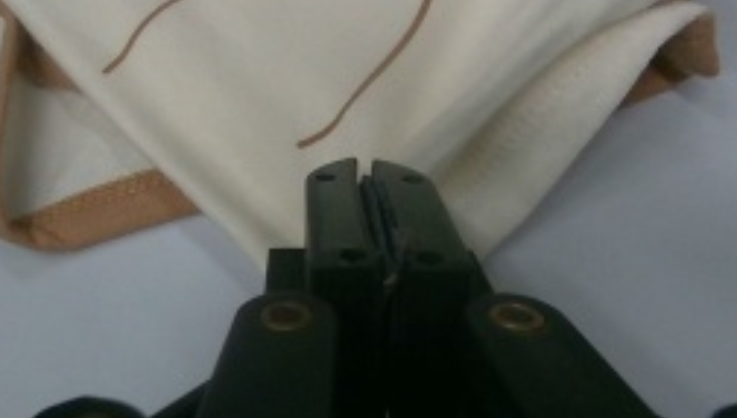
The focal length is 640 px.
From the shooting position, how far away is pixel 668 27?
0.097 m

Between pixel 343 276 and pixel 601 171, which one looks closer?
pixel 343 276

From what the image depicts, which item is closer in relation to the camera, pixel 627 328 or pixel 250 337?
pixel 250 337

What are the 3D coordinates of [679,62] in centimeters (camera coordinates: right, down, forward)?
(5.8, -2.8, 12.5)

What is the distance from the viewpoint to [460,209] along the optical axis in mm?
97

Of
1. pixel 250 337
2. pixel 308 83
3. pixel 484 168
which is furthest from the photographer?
pixel 308 83

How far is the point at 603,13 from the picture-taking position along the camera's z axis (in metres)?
0.099

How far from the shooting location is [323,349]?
65mm

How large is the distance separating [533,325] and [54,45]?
11.6cm

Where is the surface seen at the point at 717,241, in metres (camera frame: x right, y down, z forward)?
(0.058, 0.005, 0.113)

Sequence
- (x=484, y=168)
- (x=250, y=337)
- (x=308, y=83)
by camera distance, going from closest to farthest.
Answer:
(x=250, y=337) → (x=484, y=168) → (x=308, y=83)

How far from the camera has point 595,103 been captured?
0.319 feet

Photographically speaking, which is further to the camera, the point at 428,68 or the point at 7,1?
the point at 7,1

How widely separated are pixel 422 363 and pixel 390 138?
0.130 feet

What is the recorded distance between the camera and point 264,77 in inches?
5.12

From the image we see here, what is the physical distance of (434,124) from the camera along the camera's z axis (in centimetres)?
10.0

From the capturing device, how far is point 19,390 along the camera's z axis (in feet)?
0.353

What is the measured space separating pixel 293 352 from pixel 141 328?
0.057 metres

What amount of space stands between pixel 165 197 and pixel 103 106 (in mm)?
24

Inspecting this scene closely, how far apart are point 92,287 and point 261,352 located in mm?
64

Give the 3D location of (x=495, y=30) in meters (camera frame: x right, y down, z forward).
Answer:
(0.020, -0.029, 0.105)

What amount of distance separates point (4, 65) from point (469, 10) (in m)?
0.100

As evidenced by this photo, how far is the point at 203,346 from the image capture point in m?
0.108
